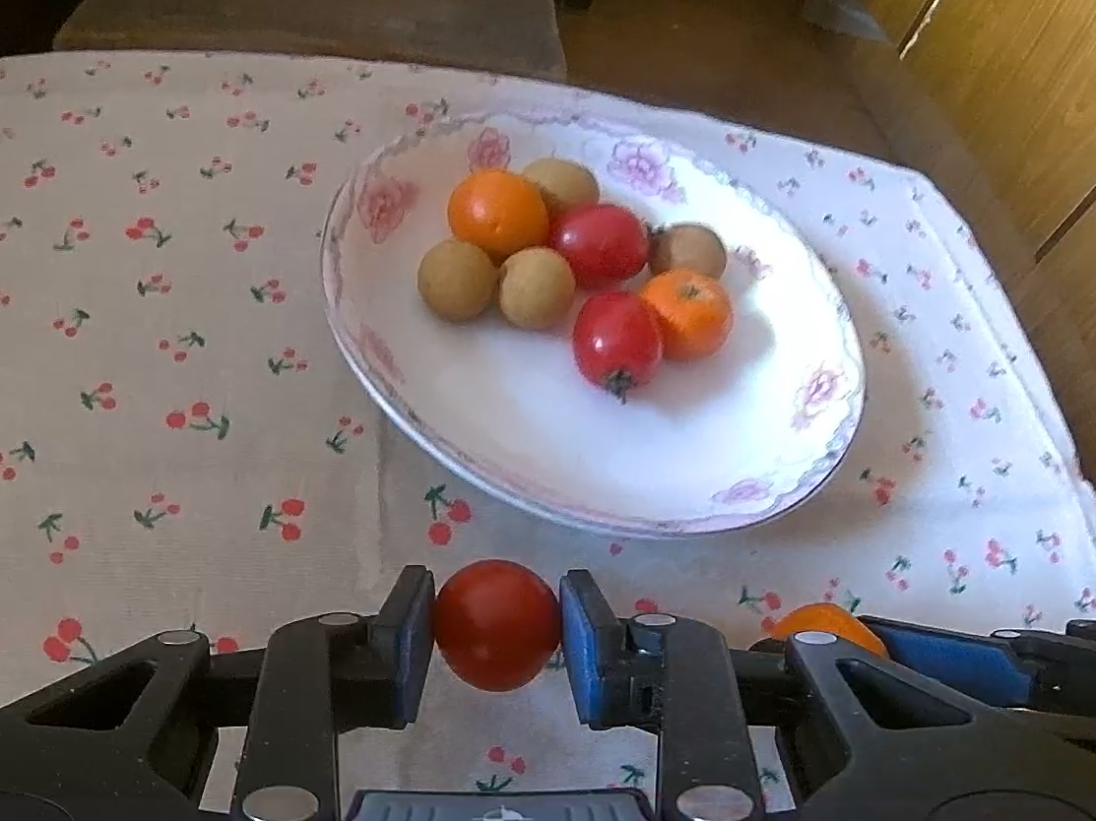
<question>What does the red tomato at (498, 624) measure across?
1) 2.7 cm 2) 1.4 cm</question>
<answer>1</answer>
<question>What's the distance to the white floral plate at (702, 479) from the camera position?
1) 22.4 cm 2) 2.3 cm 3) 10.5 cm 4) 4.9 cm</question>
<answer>1</answer>
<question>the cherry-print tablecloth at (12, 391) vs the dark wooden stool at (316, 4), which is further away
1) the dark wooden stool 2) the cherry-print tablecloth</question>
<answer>1</answer>
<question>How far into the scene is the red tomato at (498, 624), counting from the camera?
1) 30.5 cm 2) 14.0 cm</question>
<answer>2</answer>
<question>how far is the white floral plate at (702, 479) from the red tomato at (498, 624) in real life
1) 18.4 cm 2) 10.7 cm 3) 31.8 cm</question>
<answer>2</answer>
